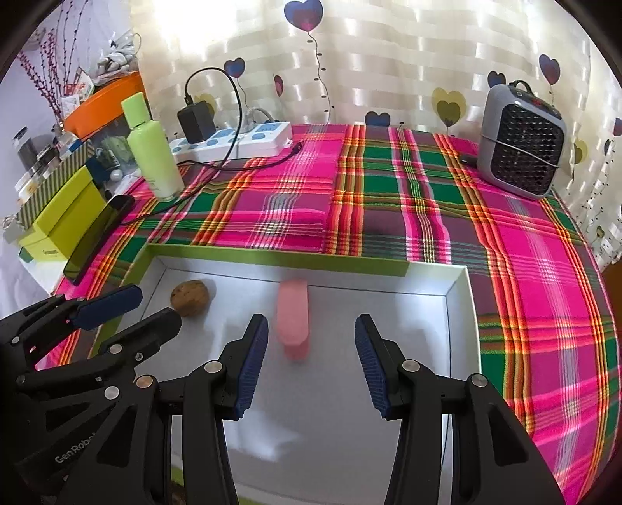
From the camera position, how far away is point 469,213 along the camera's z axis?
0.20 meters

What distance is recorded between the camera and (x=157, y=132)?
21.4 centimetres

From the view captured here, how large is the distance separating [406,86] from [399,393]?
0.43m

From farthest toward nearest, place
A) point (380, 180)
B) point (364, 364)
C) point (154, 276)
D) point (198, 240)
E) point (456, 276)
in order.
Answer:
point (380, 180) → point (198, 240) → point (154, 276) → point (456, 276) → point (364, 364)

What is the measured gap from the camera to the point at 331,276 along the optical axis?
0.505 feet

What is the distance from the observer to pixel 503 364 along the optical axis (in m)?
0.11

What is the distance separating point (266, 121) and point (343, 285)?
364 millimetres

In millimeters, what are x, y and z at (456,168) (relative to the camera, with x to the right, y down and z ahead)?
(190, -119, 250)

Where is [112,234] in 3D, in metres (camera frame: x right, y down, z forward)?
(-0.279, -0.037, 0.254)

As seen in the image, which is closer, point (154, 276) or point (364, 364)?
point (364, 364)

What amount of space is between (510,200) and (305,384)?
0.975 feet

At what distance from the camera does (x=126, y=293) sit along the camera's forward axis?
0.13 m

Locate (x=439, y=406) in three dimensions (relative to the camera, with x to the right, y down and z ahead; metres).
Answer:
(0.039, 0.044, 0.054)

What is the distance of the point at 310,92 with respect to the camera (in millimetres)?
344

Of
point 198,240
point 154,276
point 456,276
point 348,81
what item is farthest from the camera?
point 348,81

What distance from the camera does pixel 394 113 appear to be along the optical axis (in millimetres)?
338

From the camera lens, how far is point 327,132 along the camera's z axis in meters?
0.34

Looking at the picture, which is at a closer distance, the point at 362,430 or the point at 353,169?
the point at 362,430

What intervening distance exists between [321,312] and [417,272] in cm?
6.7

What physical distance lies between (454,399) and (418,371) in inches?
0.69

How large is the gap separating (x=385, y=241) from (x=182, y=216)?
0.22 m

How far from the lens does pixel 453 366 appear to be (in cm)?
11.4

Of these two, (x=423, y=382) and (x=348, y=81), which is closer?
(x=423, y=382)
